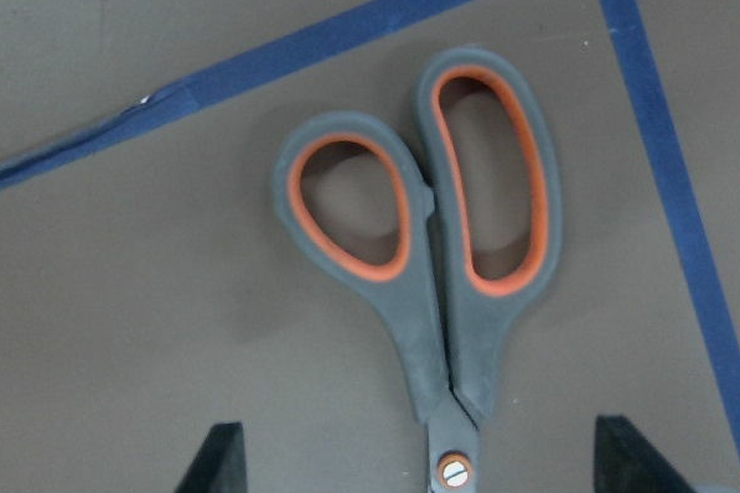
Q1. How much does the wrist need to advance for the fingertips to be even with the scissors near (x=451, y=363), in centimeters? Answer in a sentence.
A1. Counting only the direction the gripper points, the scissors near (x=451, y=363) is ahead of the jaw tips by 0.7 cm.

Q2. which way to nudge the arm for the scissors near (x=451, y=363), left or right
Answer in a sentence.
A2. To center on the scissors near (x=451, y=363), the arm must translate right.

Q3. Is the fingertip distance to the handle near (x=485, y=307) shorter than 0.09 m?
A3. yes

